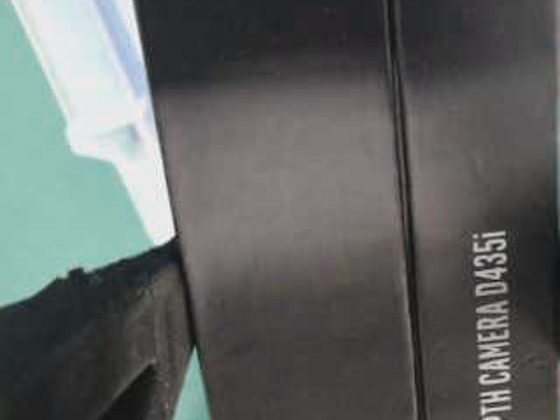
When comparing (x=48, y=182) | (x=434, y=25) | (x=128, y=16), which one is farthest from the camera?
(x=48, y=182)

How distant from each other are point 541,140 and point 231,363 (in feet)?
0.17

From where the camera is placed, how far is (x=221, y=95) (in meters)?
0.14

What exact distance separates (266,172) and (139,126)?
0.21 meters

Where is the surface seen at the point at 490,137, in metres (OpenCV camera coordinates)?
(0.028, -0.010, 0.145)

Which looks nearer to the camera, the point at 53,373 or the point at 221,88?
the point at 53,373

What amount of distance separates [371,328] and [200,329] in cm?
2.4

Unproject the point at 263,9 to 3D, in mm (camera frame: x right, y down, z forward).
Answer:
(-2, -25, 139)

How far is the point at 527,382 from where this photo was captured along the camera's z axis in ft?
0.52

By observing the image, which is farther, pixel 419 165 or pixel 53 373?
pixel 419 165

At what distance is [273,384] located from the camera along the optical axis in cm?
16.0

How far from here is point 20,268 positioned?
547 millimetres

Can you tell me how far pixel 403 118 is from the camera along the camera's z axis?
0.14 metres

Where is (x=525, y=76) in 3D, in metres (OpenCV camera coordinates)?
(0.032, -0.017, 0.142)

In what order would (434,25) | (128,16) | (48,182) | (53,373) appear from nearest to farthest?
(53,373), (434,25), (128,16), (48,182)

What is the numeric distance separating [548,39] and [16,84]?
1.313ft

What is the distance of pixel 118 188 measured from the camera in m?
0.53

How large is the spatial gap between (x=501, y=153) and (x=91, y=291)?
0.06 metres

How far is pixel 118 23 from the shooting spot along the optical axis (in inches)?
13.88

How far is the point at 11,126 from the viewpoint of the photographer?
517mm

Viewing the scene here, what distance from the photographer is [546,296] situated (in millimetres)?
154

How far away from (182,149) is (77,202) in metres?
0.40

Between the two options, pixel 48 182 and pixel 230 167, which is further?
pixel 48 182
